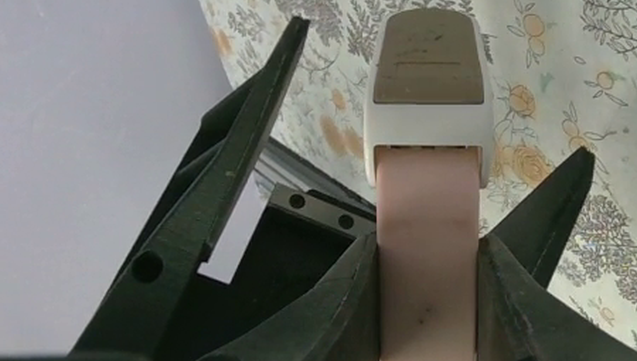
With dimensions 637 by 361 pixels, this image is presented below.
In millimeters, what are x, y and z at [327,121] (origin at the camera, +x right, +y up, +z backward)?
(10, 52, -541)

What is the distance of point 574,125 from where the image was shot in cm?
26.9

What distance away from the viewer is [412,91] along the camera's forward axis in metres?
0.130

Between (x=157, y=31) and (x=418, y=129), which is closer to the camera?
(x=418, y=129)

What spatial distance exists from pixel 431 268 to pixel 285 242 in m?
0.115

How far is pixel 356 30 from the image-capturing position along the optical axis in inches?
16.43

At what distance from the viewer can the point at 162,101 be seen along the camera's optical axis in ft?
2.604

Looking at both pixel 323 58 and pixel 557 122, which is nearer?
pixel 557 122

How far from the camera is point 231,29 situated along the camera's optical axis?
2.157ft

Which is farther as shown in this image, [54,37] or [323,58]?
[54,37]

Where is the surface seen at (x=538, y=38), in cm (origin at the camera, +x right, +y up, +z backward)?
(10.0, 6.5, -26.4)

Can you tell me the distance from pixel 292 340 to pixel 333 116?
0.448m

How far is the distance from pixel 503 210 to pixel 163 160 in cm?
55.5

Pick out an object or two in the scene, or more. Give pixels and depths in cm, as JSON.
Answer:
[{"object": "white cap", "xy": [428, 81], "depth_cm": 13.3}]

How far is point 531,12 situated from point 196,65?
59.2cm

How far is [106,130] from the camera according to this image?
77.7cm

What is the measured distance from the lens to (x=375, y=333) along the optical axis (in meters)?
0.119

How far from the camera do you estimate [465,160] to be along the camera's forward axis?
0.419ft
